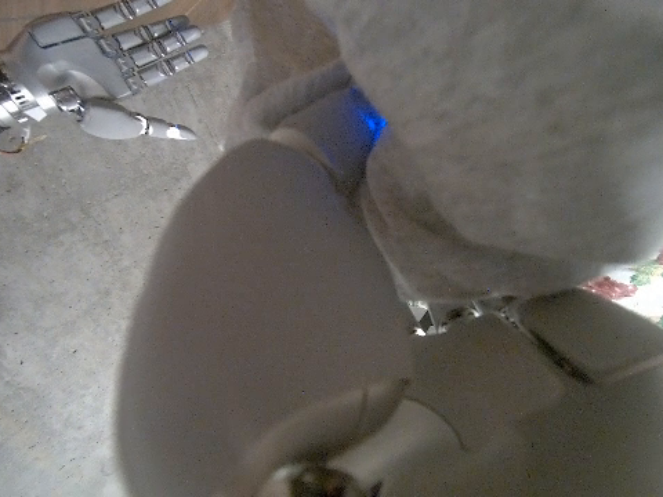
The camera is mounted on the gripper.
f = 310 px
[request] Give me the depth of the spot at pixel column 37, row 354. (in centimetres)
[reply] Close to 74.5 centimetres.
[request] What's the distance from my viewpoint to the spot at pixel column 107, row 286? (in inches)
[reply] Approximately 33.0 inches.
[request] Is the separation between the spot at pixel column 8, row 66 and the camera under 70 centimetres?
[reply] Yes.
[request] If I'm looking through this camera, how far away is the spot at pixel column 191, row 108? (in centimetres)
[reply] I'd estimate 89.9 centimetres.
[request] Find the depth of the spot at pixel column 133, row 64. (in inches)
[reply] About 17.3 inches from the camera.
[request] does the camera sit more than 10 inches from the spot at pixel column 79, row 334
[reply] Yes.
